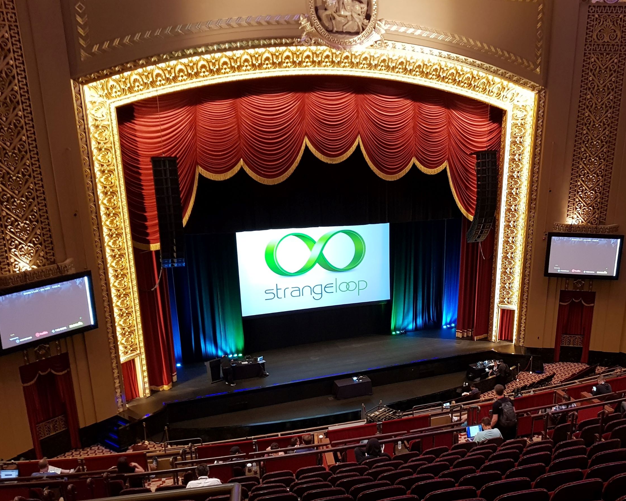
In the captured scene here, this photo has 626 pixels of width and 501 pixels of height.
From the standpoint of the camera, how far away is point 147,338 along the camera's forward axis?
8551 mm

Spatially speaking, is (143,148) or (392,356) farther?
(392,356)

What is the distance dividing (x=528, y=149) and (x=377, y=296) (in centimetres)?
468

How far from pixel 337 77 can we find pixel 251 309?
17.1 ft

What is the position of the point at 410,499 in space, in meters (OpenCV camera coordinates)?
(0.71, 1.81, 3.35)

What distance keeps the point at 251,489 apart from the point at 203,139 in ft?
19.7

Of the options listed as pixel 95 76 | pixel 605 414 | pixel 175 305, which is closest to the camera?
pixel 605 414

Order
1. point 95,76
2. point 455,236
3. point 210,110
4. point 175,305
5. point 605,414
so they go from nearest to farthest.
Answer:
point 605,414 < point 95,76 < point 210,110 < point 175,305 < point 455,236

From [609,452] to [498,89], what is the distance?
7.62 metres

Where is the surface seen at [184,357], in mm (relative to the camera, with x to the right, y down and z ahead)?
(-2819, 2357, 10083)

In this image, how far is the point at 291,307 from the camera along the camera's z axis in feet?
34.5

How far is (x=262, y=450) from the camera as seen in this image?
6538 millimetres

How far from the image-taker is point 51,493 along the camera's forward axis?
4595 millimetres

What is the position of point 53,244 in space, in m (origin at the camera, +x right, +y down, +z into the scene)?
(-3.92, -0.09, 6.93)

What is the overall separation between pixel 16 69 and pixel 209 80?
2.81 metres

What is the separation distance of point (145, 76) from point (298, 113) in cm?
273

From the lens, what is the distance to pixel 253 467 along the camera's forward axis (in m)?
5.54

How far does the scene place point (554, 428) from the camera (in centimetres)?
555

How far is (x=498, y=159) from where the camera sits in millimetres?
10060

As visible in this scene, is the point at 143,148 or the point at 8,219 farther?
the point at 143,148

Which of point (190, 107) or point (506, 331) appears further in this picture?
point (506, 331)

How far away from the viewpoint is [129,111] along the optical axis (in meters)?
7.77

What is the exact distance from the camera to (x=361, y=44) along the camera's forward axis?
25.4 ft
